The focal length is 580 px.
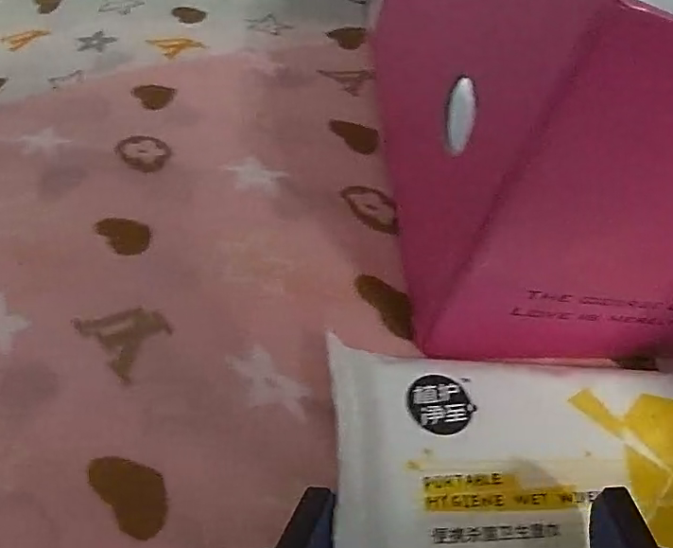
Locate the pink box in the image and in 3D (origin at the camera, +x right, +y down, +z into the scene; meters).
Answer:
(655,217), at (0.066, -0.014, 0.109)

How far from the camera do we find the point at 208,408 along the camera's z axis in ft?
0.436

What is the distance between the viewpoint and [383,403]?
13.0cm

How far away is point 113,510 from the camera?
0.113 m

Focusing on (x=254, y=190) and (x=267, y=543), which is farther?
(x=254, y=190)

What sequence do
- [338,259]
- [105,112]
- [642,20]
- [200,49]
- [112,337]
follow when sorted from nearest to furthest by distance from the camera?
1. [642,20]
2. [112,337]
3. [338,259]
4. [105,112]
5. [200,49]

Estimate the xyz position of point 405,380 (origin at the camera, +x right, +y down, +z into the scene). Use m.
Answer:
(0.016, 0.025, 0.136)

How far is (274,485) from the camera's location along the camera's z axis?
0.123m

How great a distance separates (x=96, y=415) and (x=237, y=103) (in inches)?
5.12

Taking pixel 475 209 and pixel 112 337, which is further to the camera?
pixel 112 337

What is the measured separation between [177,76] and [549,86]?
0.174m

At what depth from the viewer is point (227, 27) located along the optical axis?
0.834 ft

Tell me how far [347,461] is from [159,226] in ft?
0.297

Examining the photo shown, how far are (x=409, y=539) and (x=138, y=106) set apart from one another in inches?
6.93

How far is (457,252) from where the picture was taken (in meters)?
0.126

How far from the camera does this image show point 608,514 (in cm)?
9.4

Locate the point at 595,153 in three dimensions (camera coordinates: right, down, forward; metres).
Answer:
(0.045, -0.023, 0.096)

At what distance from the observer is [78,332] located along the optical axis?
14.1cm
